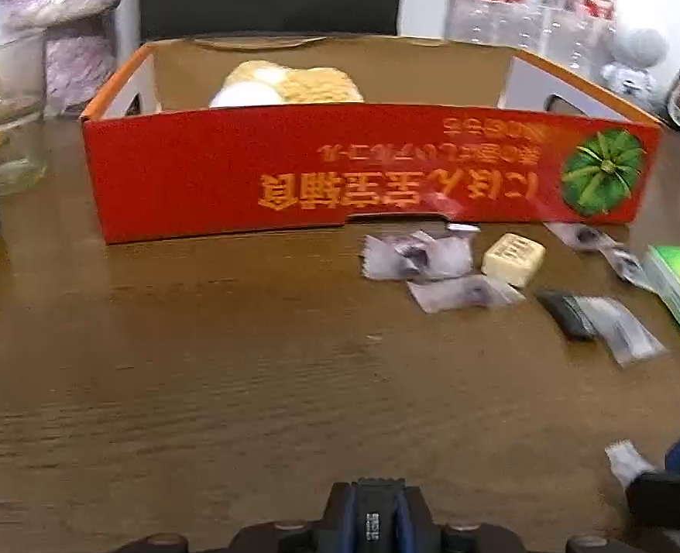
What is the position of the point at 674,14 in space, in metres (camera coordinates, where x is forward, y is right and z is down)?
(0.660, 0.457, -0.390)

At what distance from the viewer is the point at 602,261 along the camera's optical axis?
307mm

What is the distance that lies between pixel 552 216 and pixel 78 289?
270 mm

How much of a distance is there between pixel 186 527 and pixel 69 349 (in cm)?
10.6

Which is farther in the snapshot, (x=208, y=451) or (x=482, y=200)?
(x=482, y=200)

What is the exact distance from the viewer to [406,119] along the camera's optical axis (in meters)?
0.286

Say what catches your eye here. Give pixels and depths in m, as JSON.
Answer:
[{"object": "wooden table", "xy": [149, 394], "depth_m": 0.207}]

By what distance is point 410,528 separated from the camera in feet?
0.333

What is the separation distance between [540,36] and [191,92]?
0.434m

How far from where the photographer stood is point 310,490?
0.570ft

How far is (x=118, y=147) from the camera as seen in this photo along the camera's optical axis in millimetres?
268

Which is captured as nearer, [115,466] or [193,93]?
[115,466]

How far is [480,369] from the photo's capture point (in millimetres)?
225

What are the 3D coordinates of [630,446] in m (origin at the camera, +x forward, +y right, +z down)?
(0.188, 0.108, 0.061)

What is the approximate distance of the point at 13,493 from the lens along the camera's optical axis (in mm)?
164

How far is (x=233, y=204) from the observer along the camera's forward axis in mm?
299

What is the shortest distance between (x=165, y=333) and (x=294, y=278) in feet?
0.226

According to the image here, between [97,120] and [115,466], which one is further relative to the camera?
[97,120]
